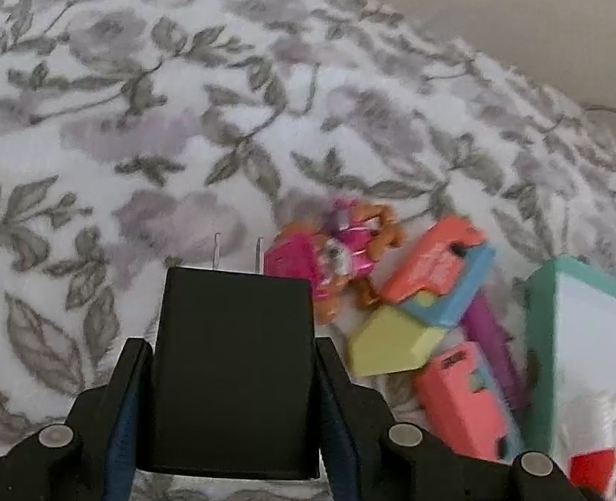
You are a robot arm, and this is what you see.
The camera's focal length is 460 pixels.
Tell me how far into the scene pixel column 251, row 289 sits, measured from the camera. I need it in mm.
Approximately 111 millimeters.
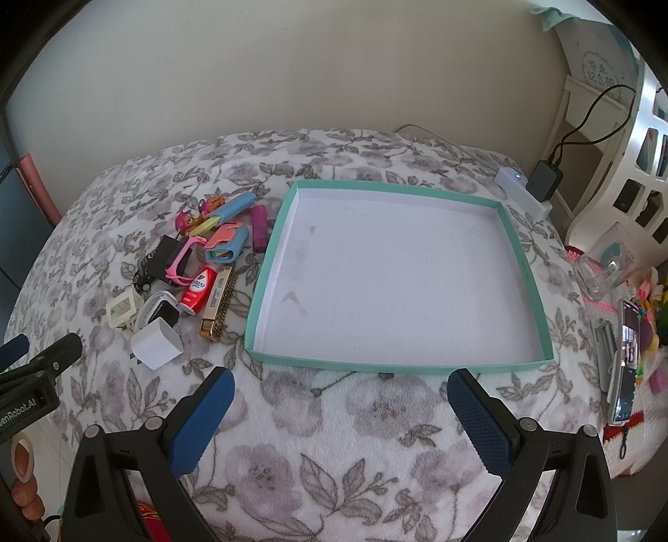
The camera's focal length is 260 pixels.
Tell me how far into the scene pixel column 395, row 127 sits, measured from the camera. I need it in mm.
Approximately 479 millimeters.
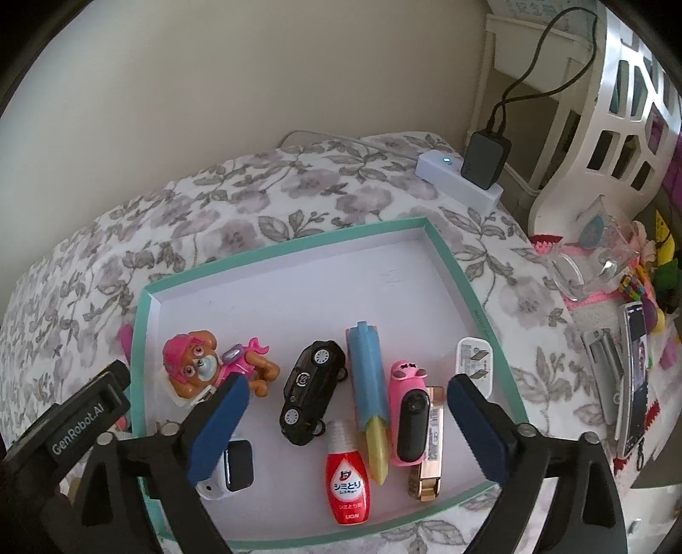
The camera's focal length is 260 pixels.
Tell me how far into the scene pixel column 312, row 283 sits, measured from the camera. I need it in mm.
Approximately 234 millimeters.
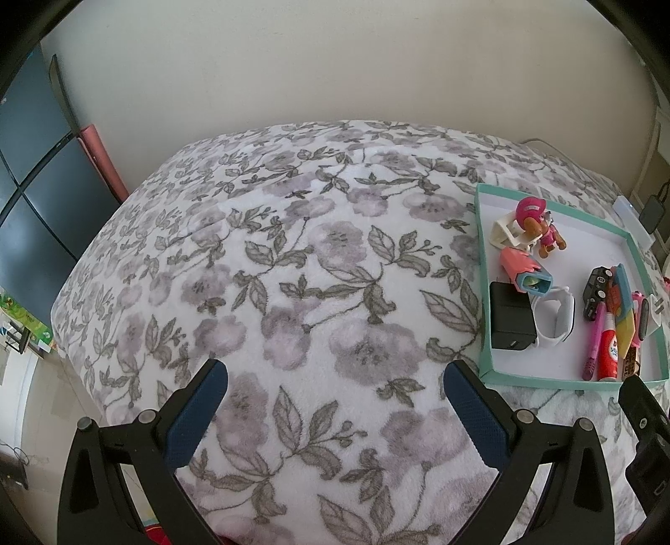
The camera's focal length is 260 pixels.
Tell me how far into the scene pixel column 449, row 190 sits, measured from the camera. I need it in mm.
Approximately 307 millimeters.
